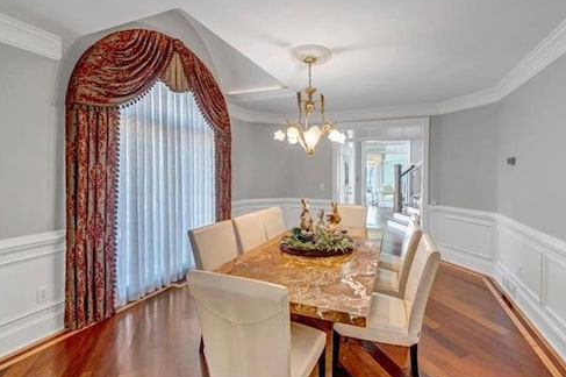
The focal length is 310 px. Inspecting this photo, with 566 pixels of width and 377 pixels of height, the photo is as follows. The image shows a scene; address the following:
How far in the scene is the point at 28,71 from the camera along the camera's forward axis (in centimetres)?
243

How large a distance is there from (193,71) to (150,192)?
1466 millimetres

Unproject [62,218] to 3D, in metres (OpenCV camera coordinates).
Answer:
(-1.82, 0.24, 2.70)

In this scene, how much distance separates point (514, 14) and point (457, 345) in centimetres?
247

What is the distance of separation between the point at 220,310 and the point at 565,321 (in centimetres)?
253

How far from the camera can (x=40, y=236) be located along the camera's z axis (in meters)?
2.56

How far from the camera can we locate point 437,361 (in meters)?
2.15

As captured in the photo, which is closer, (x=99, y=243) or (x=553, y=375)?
(x=553, y=375)

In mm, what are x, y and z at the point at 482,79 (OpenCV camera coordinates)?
(2365, -1284, 3368)

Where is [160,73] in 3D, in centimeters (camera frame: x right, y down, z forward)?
(-122, -117, 314)

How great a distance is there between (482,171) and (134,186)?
4.29 meters

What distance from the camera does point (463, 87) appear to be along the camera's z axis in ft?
12.2

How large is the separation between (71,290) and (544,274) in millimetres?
3987

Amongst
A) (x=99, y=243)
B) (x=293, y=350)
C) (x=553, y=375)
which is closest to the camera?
(x=293, y=350)

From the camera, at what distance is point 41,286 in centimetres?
262

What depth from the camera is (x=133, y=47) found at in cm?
290

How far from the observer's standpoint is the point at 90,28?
2.40m

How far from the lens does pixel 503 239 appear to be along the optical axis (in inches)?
137

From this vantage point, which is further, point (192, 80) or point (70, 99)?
point (192, 80)

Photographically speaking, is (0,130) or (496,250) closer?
(0,130)

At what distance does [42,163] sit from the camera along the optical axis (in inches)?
100

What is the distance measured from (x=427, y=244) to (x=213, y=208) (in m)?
3.14

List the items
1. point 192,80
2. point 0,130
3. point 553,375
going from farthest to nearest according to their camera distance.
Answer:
point 192,80 > point 0,130 > point 553,375
